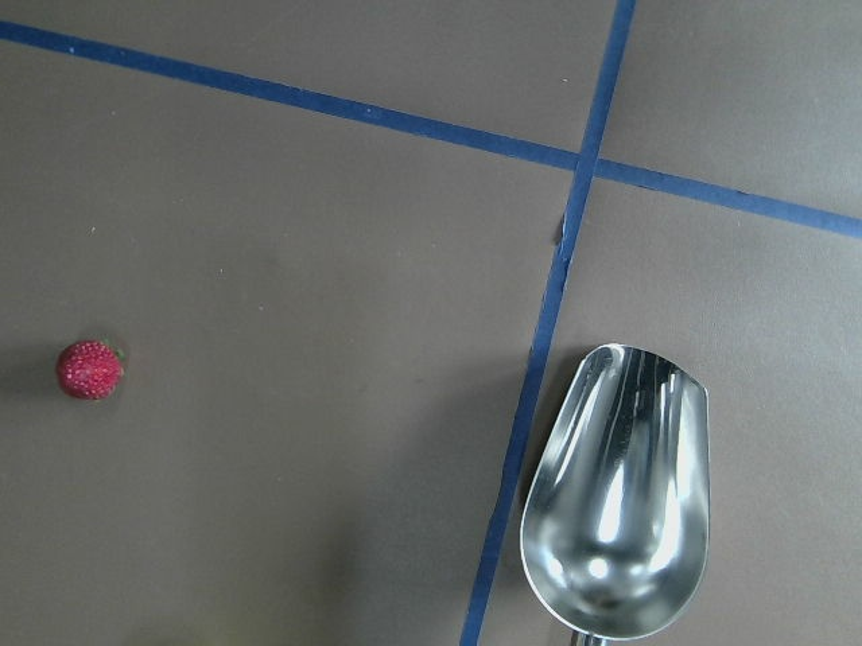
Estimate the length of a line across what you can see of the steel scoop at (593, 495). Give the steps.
True span ≈ 9.7 cm
Endpoints: (528, 495), (709, 495)
Apparent span = 709 − 528 = 181 px
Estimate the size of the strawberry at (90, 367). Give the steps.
True span ≈ 3.2 cm
Endpoints: (90, 339), (90, 399)
Apparent span = 399 − 339 = 60 px
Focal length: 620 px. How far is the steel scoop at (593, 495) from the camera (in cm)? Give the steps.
Depth = focal length × true span ÷ apparent span = 620 × 9.7 ÷ 181 = 33.2 cm
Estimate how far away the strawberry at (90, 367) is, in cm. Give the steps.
Depth = focal length × true span ÷ apparent span = 620 × 3.2 ÷ 60 = 33.1 cm
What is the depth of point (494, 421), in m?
0.352
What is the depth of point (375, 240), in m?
0.345
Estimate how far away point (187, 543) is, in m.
0.356
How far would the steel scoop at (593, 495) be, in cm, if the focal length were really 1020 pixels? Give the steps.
Depth = focal length × true span ÷ apparent span = 1020 × 9.7 ÷ 181 = 54.7 cm
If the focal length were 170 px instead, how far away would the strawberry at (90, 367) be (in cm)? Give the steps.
Depth = focal length × true span ÷ apparent span = 170 × 3.2 ÷ 60 = 9.1 cm
